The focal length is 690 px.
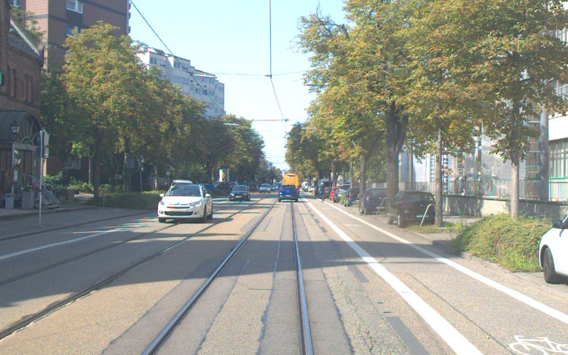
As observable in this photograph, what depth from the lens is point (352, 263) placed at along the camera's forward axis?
45.1 ft

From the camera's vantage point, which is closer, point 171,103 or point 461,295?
point 461,295

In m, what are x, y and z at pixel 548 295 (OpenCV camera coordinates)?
(4.05, 1.73, 10.36)

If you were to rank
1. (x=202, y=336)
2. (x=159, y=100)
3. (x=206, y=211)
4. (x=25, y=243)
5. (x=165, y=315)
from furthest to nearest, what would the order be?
(x=159, y=100), (x=206, y=211), (x=25, y=243), (x=165, y=315), (x=202, y=336)

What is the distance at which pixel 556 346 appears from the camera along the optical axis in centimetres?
648

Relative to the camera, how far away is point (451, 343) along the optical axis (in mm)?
6623

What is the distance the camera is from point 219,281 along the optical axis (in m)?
11.0

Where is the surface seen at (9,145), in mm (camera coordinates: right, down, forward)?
(-12342, -1356, 31625)

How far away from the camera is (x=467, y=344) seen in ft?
21.7

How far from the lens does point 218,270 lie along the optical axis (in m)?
12.5

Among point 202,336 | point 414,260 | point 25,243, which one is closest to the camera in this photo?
point 202,336

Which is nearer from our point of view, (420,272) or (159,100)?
(420,272)

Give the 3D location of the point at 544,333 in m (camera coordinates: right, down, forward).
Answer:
(2.84, 1.62, 7.38)

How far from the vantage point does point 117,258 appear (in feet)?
47.2

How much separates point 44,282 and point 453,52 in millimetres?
10569

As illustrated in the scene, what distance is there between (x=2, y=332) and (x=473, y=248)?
438 inches

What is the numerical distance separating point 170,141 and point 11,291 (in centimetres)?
5163

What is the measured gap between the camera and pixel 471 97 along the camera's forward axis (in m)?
21.1

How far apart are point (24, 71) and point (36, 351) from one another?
3558cm

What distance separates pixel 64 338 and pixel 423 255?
1052 centimetres

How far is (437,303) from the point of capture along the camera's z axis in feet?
29.6

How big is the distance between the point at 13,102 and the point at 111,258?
26.0 m

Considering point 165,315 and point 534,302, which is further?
point 534,302
